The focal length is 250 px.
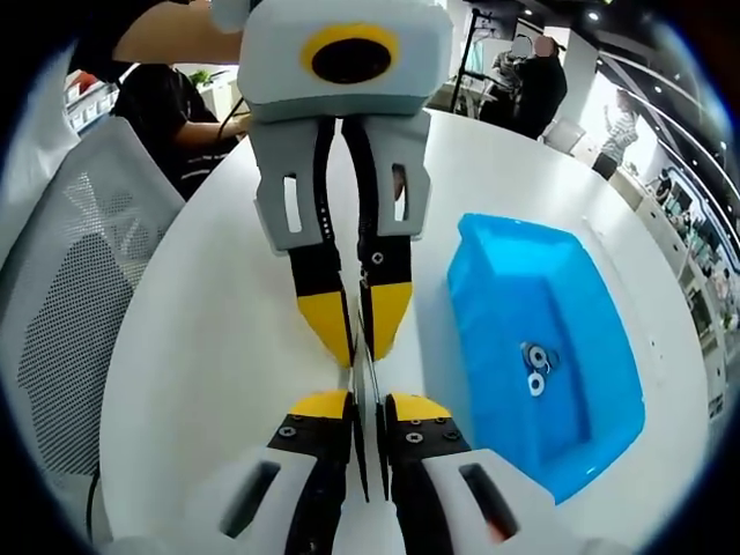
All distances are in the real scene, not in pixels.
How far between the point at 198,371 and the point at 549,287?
0.909ft

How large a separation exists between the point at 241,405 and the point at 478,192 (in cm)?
31.0

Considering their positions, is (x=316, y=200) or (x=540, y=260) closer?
(x=316, y=200)

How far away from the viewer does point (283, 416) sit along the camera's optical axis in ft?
0.364

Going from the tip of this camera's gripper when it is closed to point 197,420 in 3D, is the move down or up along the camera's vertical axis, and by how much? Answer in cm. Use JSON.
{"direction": "down", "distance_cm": 1.8}

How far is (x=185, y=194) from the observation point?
1.885 ft

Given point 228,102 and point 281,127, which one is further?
point 228,102

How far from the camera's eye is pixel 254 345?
13.4cm

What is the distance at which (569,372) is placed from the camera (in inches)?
5.17

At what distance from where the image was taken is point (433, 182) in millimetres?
263

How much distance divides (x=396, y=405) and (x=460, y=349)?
2.67 inches

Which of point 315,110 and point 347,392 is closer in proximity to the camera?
point 315,110

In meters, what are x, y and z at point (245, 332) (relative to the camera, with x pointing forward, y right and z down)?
(0.138, -0.079, 0.031)

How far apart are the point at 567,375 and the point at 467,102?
2303mm

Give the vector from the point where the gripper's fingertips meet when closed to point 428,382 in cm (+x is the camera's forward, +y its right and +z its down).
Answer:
(0.5, 2.9, -0.5)

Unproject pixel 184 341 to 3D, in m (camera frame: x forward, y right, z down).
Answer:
(0.126, -0.126, 0.039)

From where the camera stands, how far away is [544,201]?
0.283 metres

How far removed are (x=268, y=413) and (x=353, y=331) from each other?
7.1cm

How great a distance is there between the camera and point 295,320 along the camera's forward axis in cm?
14.7

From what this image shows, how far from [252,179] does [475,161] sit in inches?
12.68

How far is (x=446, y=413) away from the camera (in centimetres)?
8.4

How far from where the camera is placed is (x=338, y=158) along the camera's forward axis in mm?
279

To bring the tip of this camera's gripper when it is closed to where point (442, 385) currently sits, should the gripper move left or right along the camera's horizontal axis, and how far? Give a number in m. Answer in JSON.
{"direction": "right", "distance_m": 0.037}

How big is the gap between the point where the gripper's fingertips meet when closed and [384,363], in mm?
19

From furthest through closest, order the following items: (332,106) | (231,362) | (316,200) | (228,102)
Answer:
(228,102), (231,362), (316,200), (332,106)

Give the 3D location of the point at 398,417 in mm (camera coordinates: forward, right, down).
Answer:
(84, 11, 52)

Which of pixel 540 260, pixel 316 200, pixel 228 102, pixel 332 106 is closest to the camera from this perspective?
pixel 332 106
